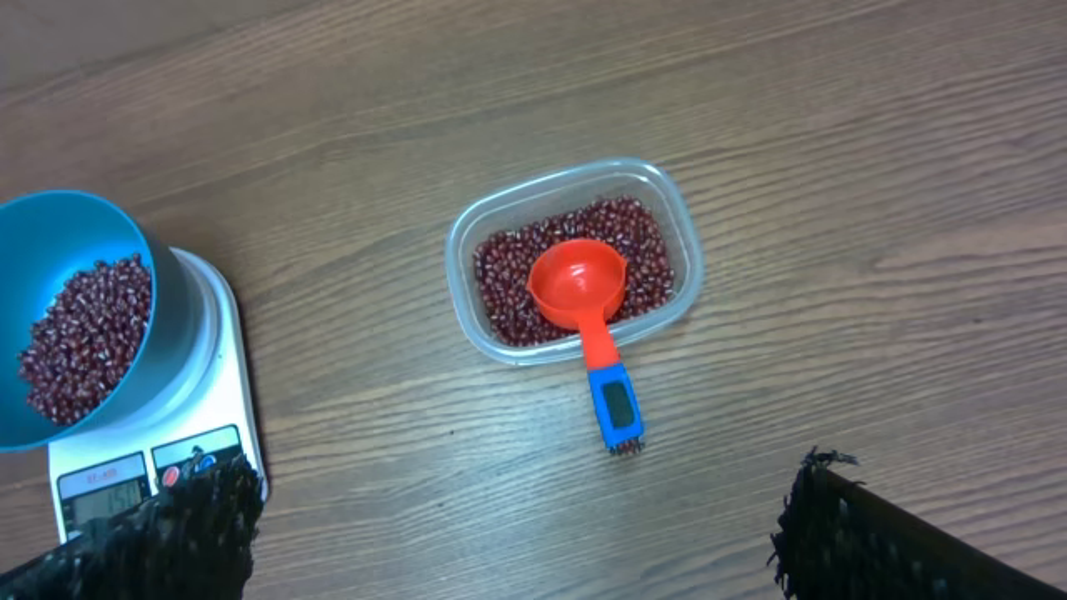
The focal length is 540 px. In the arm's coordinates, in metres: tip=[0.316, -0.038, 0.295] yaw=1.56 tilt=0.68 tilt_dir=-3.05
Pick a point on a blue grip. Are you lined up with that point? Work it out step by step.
Blue grip: at (609, 380)
Where the gripper would land if it went straight down: (562, 448)
Error right in the image: about 0.029 m
Error up in the image: about 0.040 m
Image right, in the arm's axes = (cos(yaw), sin(yaw)) = (cos(1.56), sin(1.56)) = (0.011, 1.000)
Image up, in the arm's axes = (-sin(yaw), cos(yaw)) = (-1.000, 0.011)
Move = error right * image right + error up * image up = 0.029 * (0.011, 1.000) + 0.040 * (-1.000, 0.011) = (-0.040, 0.029) m
Goal = tip + move = (0.316, -0.038) + (-0.040, 0.029) = (0.276, -0.009) m
Length of the move = sqrt((-0.040)^2 + 0.029^2) = 0.049 m
Lined up (within 0.02 m)? 0.049 >= 0.02, so no
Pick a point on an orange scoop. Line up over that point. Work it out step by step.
Orange scoop: at (576, 284)
Where the gripper would land if it went straight down: (562, 448)
Error right in the image: about 0.011 m
Error up in the image: about 0.113 m
Image right, in the arm's axes = (cos(yaw), sin(yaw)) = (cos(1.56), sin(1.56)) = (0.011, 1.000)
Image up, in the arm's axes = (-sin(yaw), cos(yaw)) = (-1.000, 0.011)
Move = error right * image right + error up * image up = 0.011 * (0.011, 1.000) + 0.113 * (-1.000, 0.011) = (-0.113, 0.012) m
Goal = tip + move = (0.316, -0.038) + (-0.113, 0.012) = (0.203, -0.026) m
Length of the move = sqrt((-0.113)^2 + 0.012^2) = 0.114 m
Lined up already (within 0.02 m)? 0.114 >= 0.02, so no
